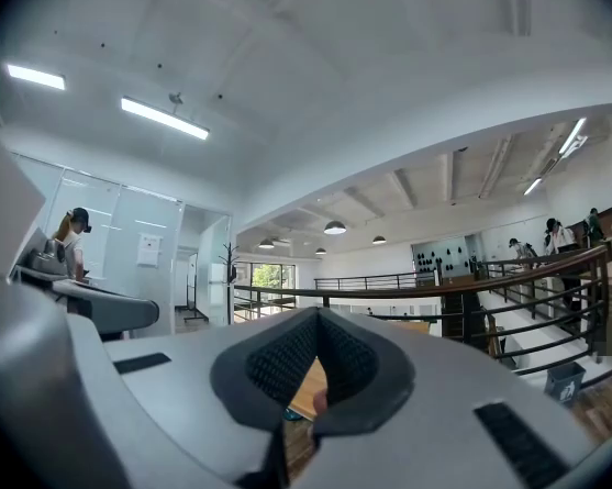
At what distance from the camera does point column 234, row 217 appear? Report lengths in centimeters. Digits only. 343.8
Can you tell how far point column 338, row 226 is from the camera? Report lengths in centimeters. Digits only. 380.1
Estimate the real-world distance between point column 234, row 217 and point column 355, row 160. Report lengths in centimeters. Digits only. 276.7
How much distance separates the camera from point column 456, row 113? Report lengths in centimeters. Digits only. 90.7
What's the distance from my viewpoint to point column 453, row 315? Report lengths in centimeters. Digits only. 98.7
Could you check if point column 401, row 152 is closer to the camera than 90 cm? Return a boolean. False
